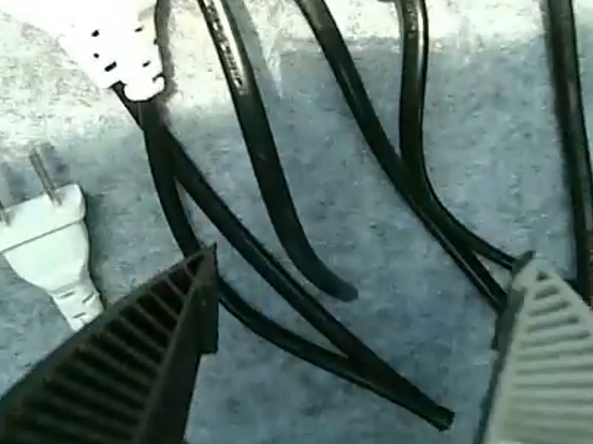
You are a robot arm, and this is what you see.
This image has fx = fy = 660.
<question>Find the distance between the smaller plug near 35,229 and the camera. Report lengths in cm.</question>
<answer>Around 15.0cm</answer>
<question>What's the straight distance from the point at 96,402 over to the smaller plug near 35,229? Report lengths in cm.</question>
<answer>Around 7.2cm</answer>
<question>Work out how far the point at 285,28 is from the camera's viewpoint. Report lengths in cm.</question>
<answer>Around 14.3cm</answer>
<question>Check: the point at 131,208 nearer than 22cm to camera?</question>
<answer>Yes</answer>
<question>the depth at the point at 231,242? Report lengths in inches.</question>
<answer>Around 6.5in</answer>
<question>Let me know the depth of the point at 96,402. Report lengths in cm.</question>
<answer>Around 9.1cm</answer>
